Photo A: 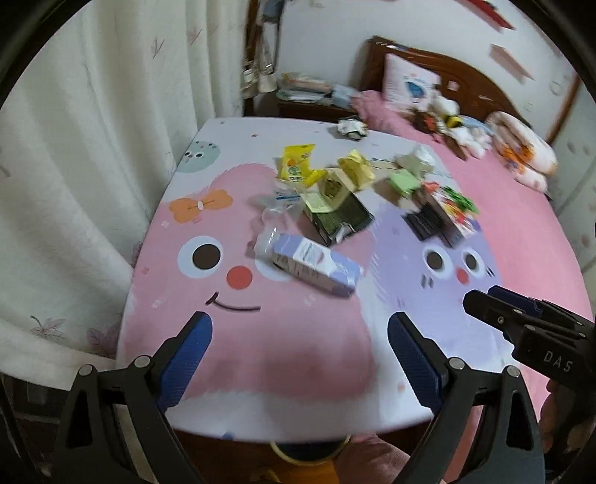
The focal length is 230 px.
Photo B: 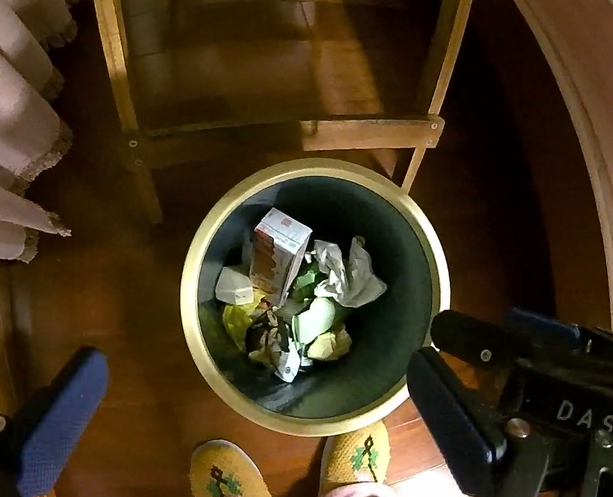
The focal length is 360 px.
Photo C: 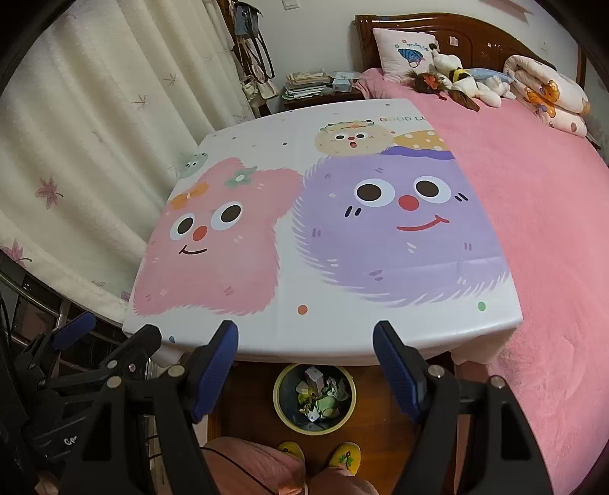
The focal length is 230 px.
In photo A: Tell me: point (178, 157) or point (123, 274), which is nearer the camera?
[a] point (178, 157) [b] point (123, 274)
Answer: [b] point (123, 274)
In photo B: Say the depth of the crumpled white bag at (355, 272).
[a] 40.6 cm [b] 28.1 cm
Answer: [a] 40.6 cm
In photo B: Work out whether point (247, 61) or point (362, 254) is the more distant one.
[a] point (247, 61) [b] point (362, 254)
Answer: [a] point (247, 61)
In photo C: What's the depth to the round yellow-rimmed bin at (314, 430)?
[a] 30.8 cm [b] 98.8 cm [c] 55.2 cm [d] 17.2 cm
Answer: [c] 55.2 cm
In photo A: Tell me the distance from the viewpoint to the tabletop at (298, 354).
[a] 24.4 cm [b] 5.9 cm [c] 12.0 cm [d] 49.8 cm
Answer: [a] 24.4 cm
